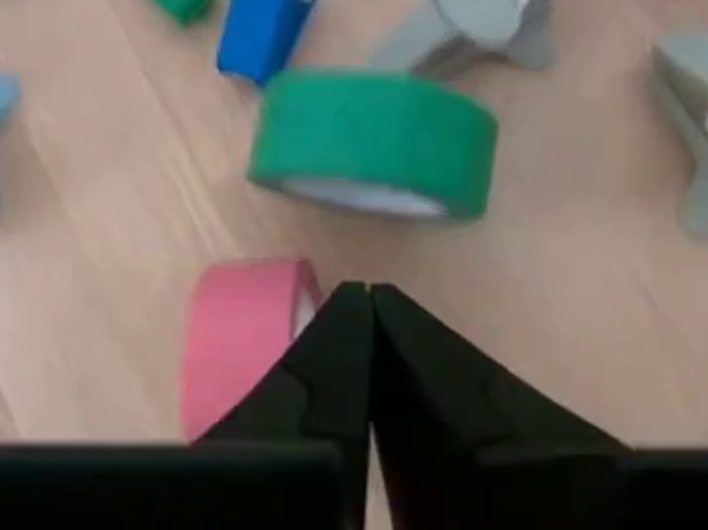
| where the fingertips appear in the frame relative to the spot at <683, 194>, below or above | below |
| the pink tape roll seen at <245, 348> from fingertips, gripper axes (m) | left: 0.025; down: 0.022; forward: 0.025 |
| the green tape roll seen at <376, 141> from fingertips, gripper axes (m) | right: 0.003; up: 0.019; forward: 0.042 |
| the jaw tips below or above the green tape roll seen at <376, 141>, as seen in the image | below |
